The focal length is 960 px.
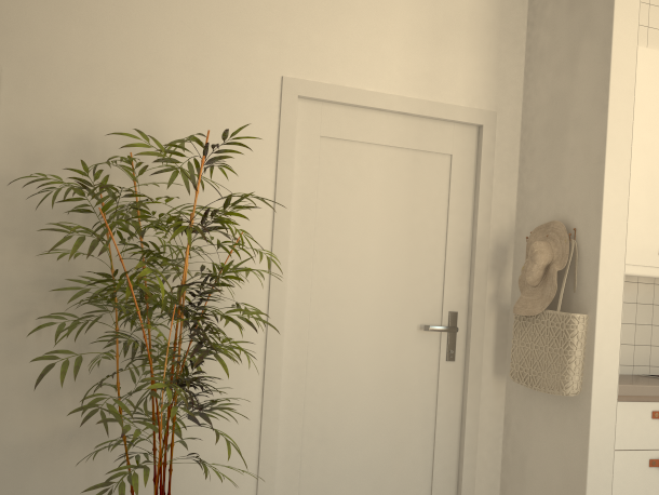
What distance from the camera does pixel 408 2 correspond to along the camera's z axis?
395 cm

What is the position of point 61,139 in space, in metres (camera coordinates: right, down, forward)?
(-0.93, -0.37, 3.44)

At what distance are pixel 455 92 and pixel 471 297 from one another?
33.9 inches

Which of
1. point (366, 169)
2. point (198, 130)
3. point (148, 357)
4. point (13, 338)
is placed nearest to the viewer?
point (148, 357)

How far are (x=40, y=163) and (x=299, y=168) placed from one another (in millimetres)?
951

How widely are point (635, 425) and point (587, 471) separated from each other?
0.31 meters

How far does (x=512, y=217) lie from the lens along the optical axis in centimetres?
409

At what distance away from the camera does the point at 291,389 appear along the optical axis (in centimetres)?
374

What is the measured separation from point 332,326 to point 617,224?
46.5 inches

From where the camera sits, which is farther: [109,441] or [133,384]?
[133,384]

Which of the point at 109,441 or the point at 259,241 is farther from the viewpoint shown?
the point at 259,241

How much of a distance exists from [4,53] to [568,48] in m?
2.11

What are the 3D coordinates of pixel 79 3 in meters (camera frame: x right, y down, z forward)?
(-0.87, -0.85, 3.48)

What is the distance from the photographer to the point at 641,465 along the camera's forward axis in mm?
3625

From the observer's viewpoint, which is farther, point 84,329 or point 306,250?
point 306,250

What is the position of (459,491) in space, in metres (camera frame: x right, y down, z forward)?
(0.55, 1.03, 3.97)

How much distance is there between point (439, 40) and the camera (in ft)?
13.1

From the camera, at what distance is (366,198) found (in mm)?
3892

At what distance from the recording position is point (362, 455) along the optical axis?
3.85m

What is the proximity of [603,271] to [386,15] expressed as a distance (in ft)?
4.43

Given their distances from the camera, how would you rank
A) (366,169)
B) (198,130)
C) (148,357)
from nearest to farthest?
1. (148,357)
2. (198,130)
3. (366,169)

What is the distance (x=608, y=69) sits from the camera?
3572 mm

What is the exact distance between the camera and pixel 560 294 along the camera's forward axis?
143 inches
